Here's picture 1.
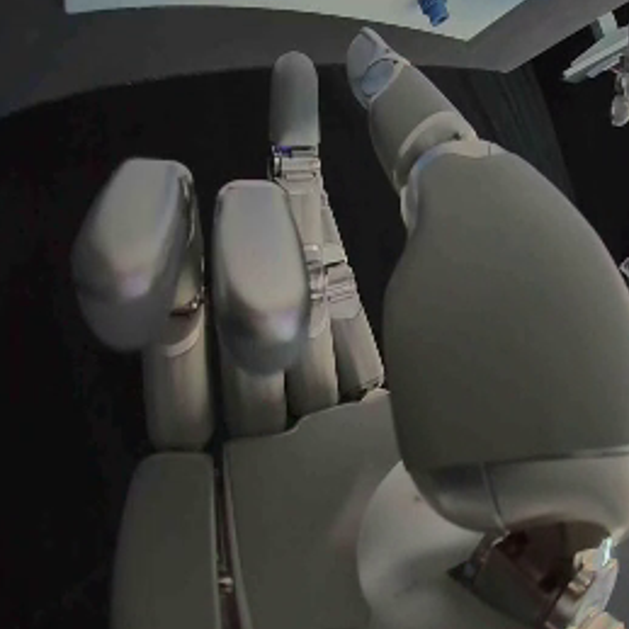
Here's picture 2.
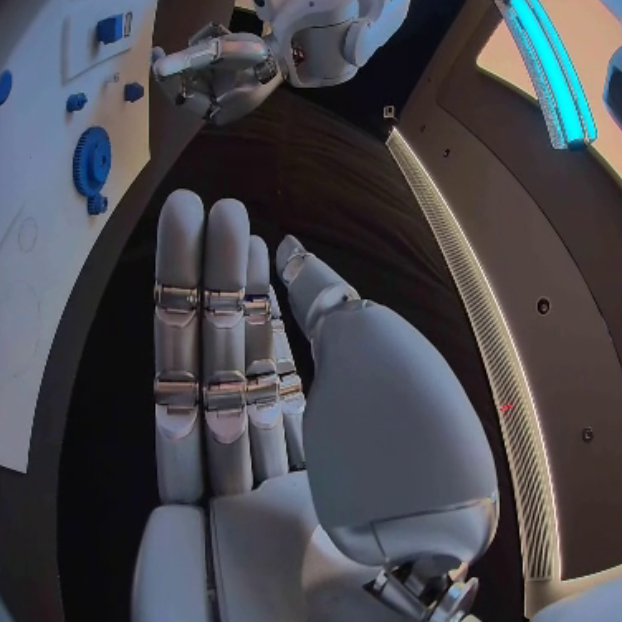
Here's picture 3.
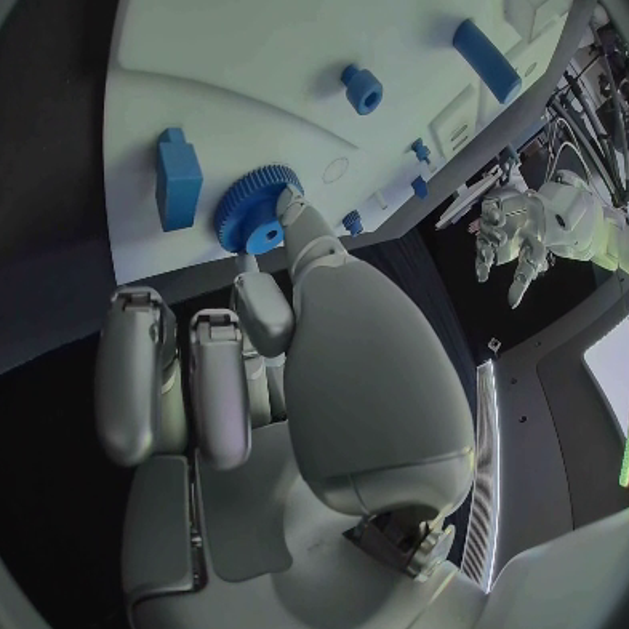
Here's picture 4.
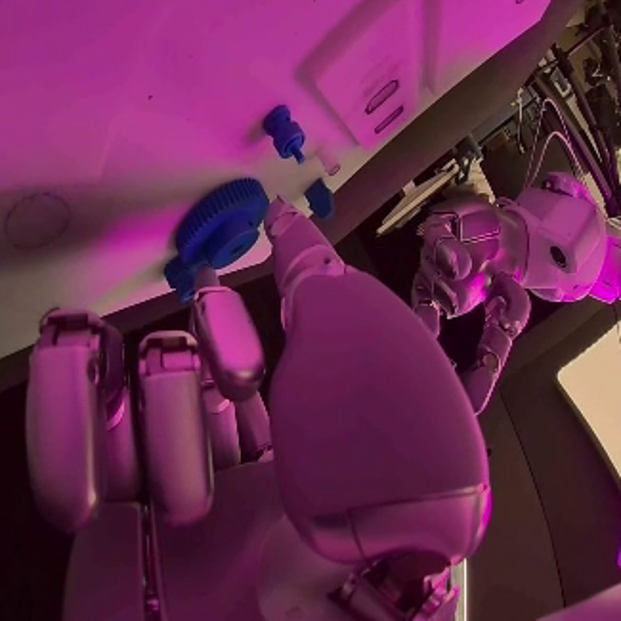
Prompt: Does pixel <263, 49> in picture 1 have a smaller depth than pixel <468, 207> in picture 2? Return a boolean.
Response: True

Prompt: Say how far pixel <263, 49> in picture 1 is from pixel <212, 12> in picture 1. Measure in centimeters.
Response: 6.4 cm

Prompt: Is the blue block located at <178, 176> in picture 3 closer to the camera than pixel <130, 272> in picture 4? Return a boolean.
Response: True

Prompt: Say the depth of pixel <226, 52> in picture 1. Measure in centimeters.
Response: 18.0 cm

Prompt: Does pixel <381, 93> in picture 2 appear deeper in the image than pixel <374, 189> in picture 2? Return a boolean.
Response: True

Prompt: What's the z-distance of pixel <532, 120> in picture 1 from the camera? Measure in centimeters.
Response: 156.1 cm

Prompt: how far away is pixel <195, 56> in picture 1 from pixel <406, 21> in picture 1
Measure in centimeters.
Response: 16.9 cm

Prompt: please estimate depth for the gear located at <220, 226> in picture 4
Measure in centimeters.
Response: 12.5 cm

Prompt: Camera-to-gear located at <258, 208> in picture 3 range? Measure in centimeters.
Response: 11.0 cm

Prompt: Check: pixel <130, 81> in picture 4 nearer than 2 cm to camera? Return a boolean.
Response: False

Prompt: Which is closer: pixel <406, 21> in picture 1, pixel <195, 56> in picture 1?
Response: Pixel <195, 56> in picture 1

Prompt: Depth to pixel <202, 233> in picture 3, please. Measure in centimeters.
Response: 11.9 cm

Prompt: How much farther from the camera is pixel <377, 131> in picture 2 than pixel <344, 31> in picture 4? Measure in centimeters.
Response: 237.1 cm

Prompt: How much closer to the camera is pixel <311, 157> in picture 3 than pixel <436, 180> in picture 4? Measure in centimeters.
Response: 116.8 cm

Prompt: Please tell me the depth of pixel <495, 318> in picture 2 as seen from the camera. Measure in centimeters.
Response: 107.4 cm

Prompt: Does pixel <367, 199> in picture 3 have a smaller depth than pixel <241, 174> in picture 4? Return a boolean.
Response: False

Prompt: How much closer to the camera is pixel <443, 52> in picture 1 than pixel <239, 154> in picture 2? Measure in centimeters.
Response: 79.8 cm

